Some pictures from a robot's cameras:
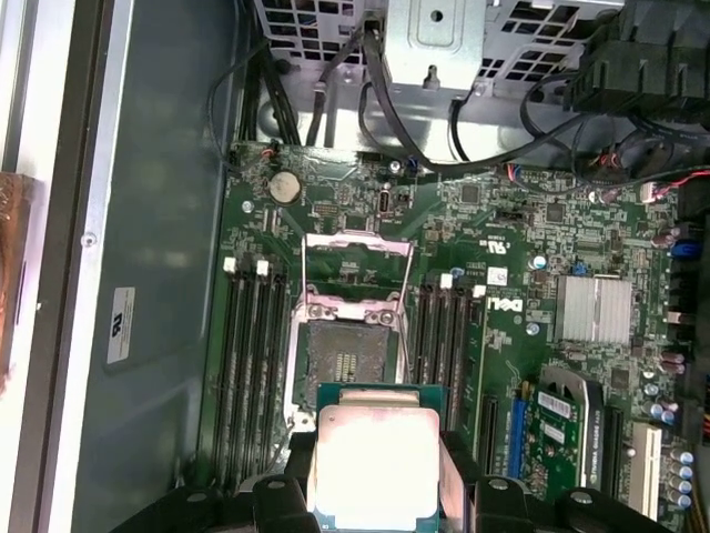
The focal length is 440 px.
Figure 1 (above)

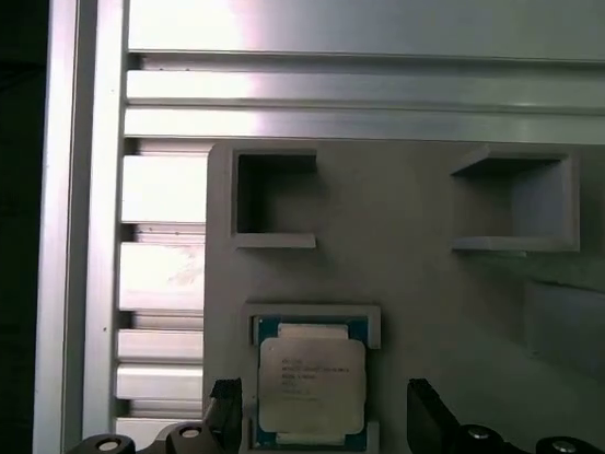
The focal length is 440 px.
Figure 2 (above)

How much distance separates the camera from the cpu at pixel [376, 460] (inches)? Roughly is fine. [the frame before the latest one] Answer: 6 in.
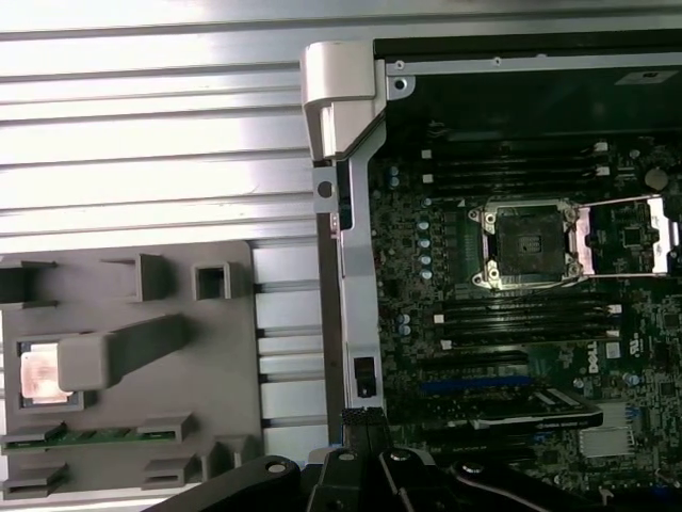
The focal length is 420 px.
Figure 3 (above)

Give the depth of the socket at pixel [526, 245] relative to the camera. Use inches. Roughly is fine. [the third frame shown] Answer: 14 in.
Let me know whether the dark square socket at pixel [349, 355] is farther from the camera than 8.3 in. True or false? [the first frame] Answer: True.
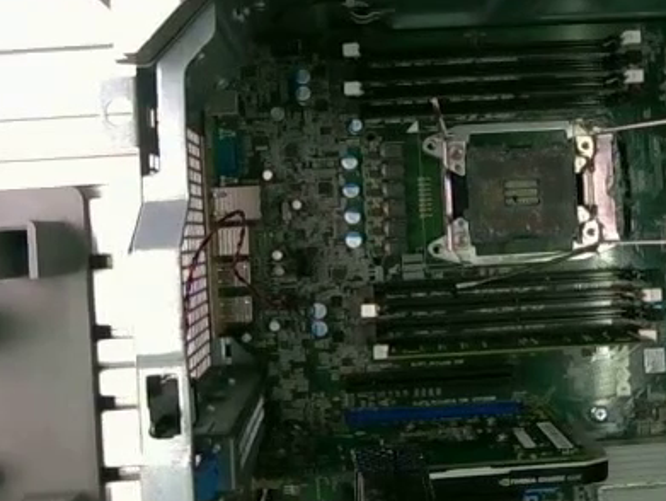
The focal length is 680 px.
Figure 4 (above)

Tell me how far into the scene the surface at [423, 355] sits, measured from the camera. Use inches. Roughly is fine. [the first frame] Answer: 11 in.
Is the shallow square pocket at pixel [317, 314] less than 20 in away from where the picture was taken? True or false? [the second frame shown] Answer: True.
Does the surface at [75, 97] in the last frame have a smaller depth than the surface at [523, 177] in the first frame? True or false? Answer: False.
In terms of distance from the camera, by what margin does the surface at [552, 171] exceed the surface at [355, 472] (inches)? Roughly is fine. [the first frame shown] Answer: 6 in.
